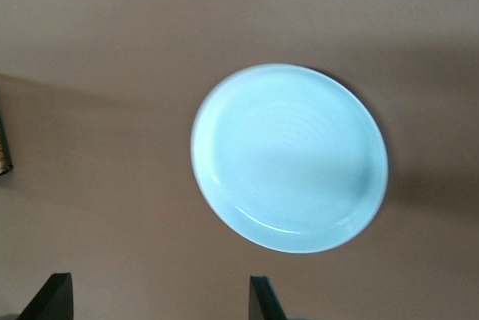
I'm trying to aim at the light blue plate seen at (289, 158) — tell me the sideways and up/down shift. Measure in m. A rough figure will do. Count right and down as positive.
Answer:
[0.11, -0.03]
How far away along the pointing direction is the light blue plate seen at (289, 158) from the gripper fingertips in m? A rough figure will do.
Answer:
0.21
